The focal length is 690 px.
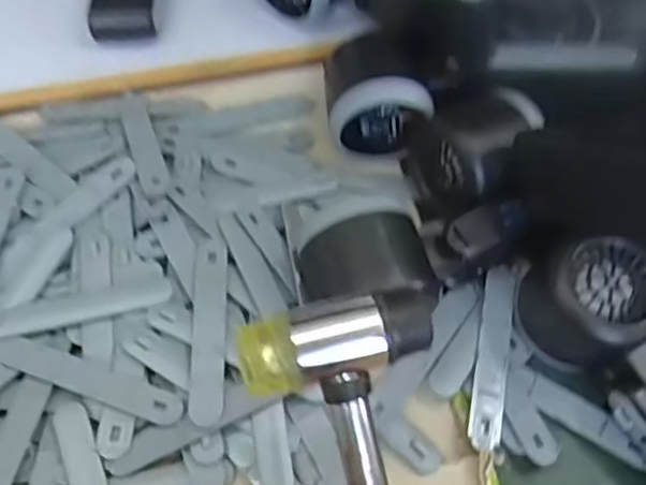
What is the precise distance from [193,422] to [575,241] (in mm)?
189

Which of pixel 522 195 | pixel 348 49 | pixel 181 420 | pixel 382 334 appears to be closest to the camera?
pixel 382 334

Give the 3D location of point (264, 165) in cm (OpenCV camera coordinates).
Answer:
(-3.3, -4.3, 38.9)

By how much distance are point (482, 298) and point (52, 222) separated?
0.225 meters

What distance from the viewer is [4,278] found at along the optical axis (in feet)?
1.124

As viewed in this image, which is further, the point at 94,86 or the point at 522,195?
the point at 94,86

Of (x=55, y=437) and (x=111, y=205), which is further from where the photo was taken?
(x=111, y=205)

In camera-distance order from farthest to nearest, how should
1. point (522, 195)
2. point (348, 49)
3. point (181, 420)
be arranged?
point (348, 49) > point (522, 195) > point (181, 420)

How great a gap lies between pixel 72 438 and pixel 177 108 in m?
0.198

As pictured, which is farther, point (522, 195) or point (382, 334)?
point (522, 195)

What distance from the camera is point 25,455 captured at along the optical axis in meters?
0.301

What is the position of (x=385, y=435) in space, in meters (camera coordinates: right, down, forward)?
(0.029, 0.087, 0.312)

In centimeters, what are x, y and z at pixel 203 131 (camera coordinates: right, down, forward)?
(-7.0, -6.5, 40.3)

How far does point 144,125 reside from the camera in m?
0.394

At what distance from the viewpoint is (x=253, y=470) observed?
30.8 cm

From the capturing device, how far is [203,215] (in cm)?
36.0

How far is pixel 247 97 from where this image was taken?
0.422m

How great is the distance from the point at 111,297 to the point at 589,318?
0.741 feet

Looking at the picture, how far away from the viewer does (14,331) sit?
332mm

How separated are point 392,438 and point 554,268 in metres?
0.106

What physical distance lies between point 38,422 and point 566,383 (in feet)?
0.812

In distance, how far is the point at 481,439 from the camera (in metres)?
0.310

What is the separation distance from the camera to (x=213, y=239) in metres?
0.353
